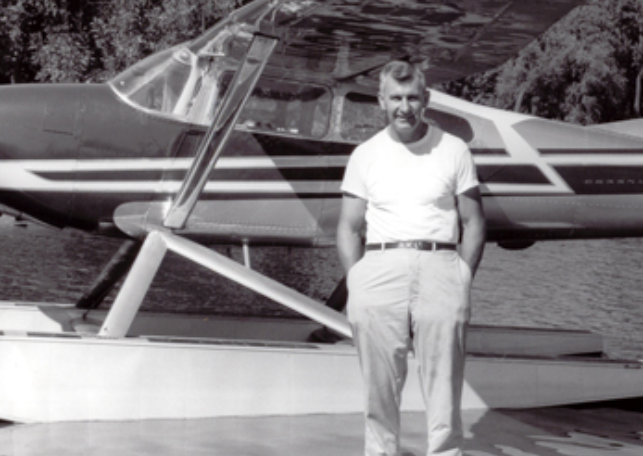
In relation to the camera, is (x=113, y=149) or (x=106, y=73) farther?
(x=106, y=73)

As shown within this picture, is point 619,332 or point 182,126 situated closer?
point 182,126

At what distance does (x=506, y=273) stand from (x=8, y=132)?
10.2 meters

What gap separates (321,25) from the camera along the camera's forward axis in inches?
299

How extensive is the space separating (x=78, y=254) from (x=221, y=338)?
8.81 meters

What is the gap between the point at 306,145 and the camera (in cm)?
829

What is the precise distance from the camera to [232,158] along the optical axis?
26.8 ft

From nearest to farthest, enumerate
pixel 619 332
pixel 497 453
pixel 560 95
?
pixel 497 453, pixel 619 332, pixel 560 95

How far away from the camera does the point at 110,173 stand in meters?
7.96

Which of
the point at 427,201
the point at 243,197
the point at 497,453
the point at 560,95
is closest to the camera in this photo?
the point at 427,201

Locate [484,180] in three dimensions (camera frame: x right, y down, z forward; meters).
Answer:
(1.11, -0.32, 8.49)

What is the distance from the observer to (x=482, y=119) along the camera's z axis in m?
8.55

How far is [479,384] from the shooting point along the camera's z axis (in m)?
8.14

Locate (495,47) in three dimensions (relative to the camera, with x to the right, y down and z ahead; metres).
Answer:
(1.14, -1.18, 8.17)

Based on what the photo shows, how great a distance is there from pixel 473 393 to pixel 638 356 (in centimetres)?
307

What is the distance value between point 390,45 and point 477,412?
7.89ft

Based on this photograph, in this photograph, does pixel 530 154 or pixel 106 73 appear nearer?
pixel 530 154

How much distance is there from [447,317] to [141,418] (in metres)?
3.14

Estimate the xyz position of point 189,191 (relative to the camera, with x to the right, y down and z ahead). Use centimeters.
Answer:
(-81, -22, 778)

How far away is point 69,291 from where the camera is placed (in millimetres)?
13287

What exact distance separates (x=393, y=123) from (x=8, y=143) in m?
3.75

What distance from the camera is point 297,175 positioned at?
27.0 feet

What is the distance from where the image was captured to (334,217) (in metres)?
8.31
